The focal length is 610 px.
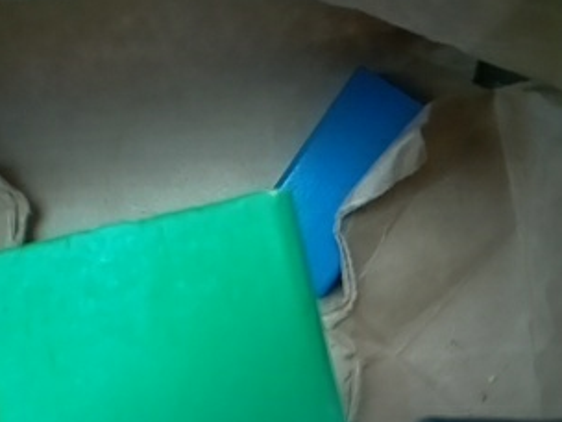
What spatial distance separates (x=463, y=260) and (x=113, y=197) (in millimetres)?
107

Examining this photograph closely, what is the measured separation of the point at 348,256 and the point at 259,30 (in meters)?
0.071

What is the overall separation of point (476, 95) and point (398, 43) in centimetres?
2.7

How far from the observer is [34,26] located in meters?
0.178

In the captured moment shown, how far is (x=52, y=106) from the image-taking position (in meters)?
0.195

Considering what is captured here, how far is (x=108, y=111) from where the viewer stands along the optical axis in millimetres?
195

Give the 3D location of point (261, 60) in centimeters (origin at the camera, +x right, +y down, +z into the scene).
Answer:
(-0.6, -4.6, 19.1)

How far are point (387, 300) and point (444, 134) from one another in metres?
0.049

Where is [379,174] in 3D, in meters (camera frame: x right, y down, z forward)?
(0.025, -0.009, 0.159)

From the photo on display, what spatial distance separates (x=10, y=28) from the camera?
177 millimetres

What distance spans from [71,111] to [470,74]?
121 mm

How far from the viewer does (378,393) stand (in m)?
0.183

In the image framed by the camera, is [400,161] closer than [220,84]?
Yes

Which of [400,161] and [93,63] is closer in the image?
[400,161]

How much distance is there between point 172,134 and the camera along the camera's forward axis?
0.195 meters

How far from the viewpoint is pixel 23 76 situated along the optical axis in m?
0.192

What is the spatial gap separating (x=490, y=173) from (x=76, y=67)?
12.8 centimetres

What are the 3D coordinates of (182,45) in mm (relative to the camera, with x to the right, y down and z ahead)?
(-29, -50, 187)

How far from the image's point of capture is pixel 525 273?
18.1 cm

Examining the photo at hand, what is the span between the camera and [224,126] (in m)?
0.195
